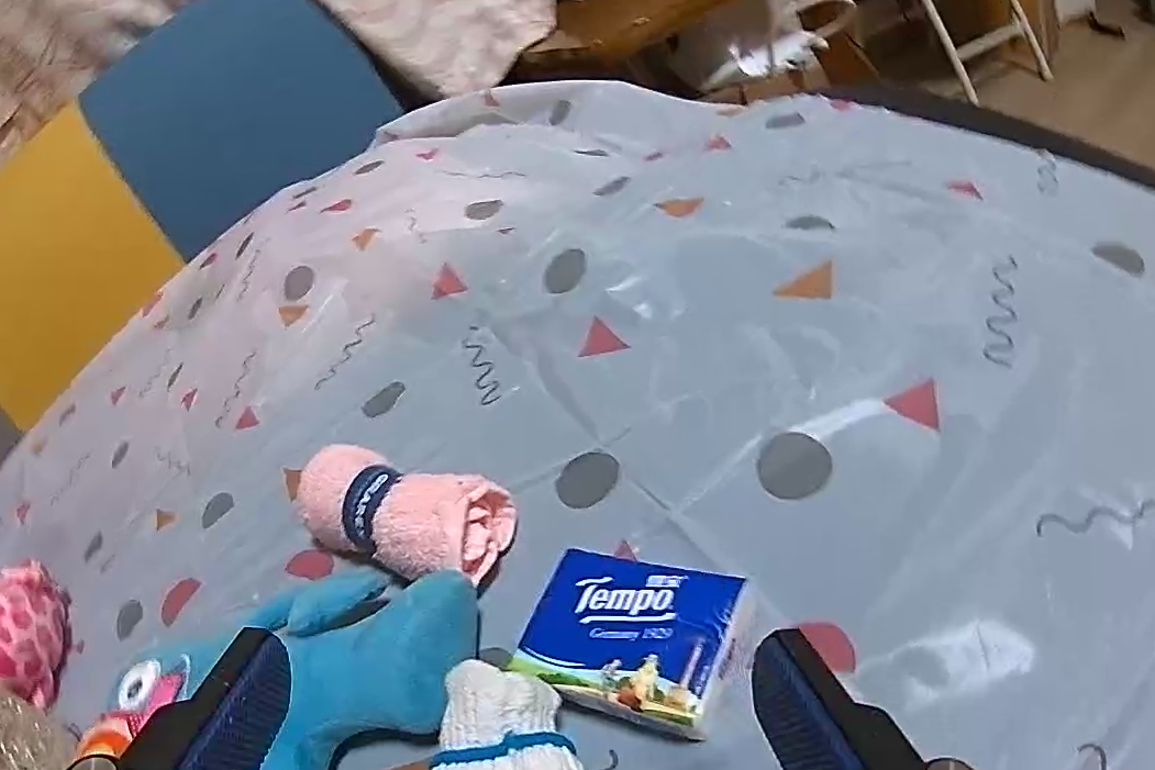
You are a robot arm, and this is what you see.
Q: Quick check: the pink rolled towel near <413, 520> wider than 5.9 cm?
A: No.
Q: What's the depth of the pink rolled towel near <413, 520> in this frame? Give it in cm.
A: 28.1 cm or so.
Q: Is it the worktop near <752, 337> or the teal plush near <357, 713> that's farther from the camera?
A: The worktop, it's more distant.
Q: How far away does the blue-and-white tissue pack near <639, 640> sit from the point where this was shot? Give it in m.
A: Its depth is about 0.208 m.
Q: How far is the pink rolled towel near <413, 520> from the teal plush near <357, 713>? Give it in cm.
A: They're about 8.5 cm apart.
